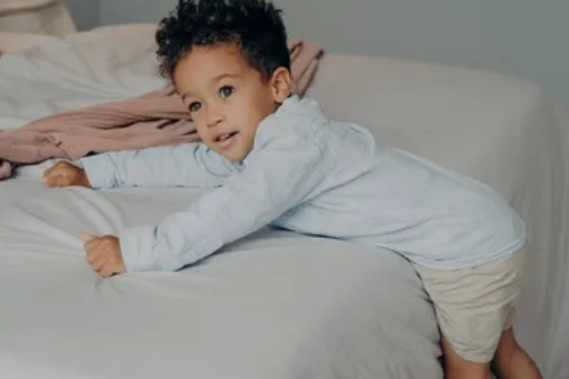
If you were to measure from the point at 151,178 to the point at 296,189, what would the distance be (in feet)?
1.28

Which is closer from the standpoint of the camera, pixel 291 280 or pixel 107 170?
pixel 291 280

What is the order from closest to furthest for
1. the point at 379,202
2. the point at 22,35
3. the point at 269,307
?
1. the point at 269,307
2. the point at 379,202
3. the point at 22,35

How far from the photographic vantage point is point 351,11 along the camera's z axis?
362cm

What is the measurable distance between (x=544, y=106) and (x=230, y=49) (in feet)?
3.33

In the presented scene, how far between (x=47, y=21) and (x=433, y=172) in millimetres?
2169

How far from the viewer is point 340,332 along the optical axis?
1150 mm

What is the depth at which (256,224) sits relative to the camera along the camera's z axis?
1.30 metres

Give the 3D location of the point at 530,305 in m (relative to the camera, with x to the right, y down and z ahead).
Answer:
(0.49, 0.23, 1.89)

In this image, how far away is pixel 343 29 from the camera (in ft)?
12.0

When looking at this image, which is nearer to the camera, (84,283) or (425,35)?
(84,283)

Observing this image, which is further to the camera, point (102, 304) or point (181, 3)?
point (181, 3)

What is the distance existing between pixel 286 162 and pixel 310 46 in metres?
1.12

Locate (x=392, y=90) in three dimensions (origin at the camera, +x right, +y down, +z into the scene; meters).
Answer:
(0.24, -0.22, 2.14)

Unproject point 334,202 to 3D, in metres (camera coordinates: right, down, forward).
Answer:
(0.07, 0.02, 1.37)

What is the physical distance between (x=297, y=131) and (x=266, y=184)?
0.09m

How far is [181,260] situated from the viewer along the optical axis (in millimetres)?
1252

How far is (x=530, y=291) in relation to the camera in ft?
6.15

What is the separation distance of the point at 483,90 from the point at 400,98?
209 mm

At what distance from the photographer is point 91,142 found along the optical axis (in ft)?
5.60

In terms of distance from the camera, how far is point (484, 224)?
54.8 inches

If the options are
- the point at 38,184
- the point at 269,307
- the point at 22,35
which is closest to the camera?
the point at 269,307

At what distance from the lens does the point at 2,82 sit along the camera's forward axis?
2.24m
